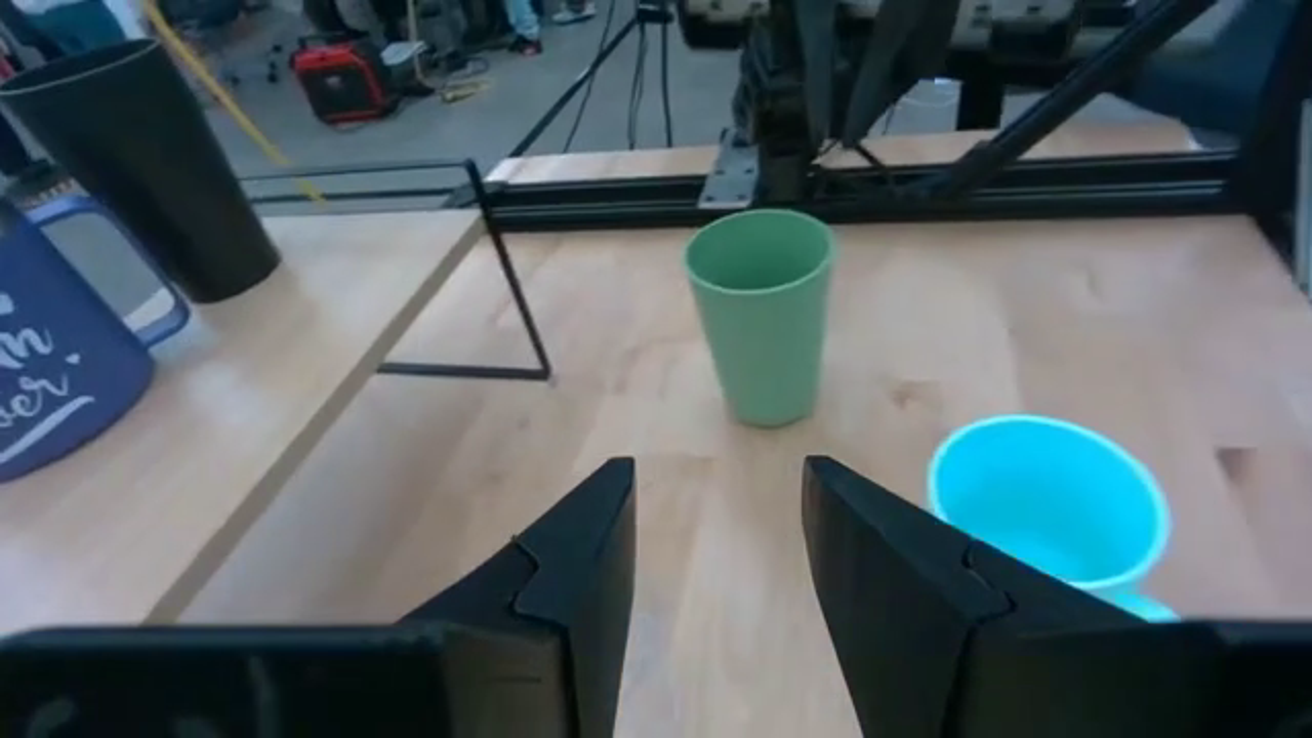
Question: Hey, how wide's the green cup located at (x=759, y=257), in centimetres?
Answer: Approx. 6.9 cm.

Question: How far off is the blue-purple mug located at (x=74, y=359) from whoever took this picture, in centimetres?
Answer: Approx. 30.2 cm.

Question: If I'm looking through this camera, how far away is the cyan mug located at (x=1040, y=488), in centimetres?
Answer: Approx. 30.5 cm.

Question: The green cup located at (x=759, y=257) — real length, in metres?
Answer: Approx. 0.135 m.

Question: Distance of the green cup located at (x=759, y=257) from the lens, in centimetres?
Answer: Approx. 41.3 cm.

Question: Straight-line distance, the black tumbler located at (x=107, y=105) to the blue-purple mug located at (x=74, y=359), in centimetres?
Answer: Approx. 12.5 cm.

